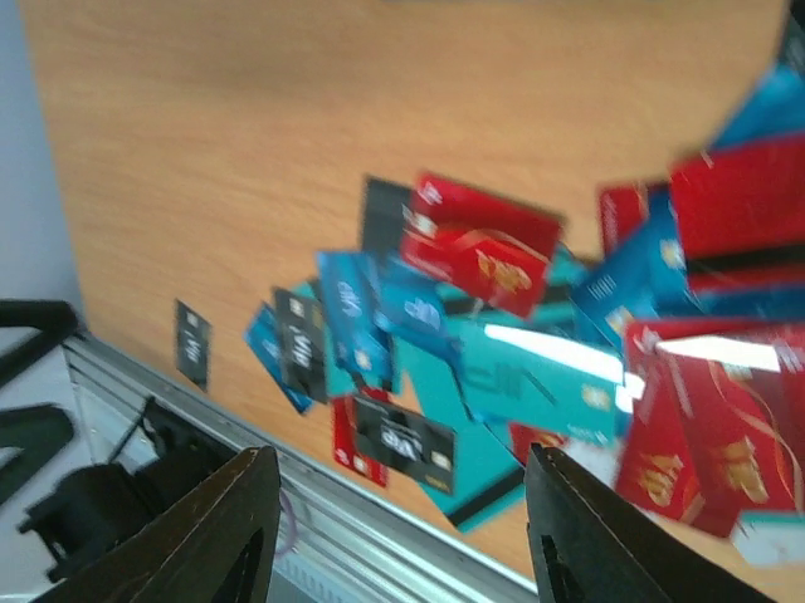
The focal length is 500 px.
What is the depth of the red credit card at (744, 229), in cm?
19.3
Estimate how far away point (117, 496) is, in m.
0.41
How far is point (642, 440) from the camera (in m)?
0.23
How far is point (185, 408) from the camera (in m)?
0.51
